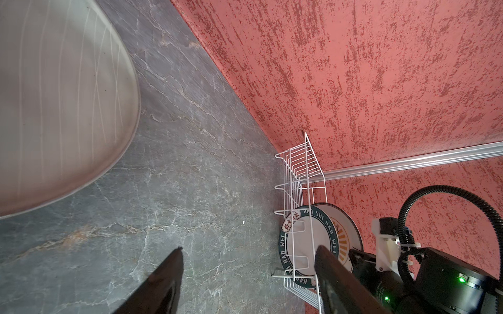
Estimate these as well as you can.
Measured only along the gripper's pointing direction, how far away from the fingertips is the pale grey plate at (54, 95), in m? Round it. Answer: 0.10 m.
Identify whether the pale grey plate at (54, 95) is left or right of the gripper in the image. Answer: Left.
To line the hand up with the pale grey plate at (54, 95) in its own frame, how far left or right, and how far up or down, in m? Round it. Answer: Left: 0.17 m / up: 0.06 m.
